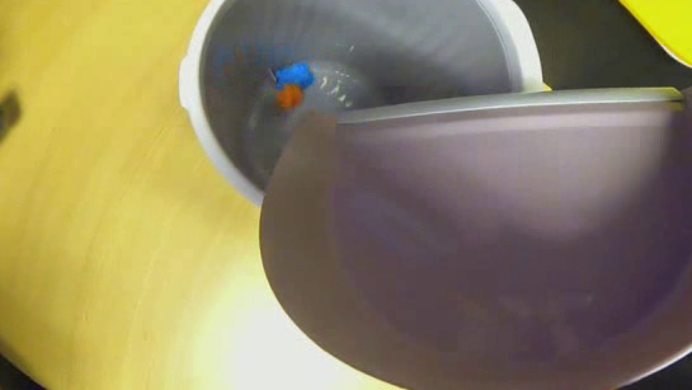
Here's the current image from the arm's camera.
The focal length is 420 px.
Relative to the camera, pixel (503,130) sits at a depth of 16.2 cm.
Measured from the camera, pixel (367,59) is 33.4 cm away.
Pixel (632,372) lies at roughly 9.0 cm from the camera.
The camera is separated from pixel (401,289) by 17.2 cm.
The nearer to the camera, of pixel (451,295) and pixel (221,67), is pixel (451,295).
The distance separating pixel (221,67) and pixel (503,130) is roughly 18.2 cm.
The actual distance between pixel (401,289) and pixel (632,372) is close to 10.3 cm.
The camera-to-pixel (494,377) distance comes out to 12.0 cm.
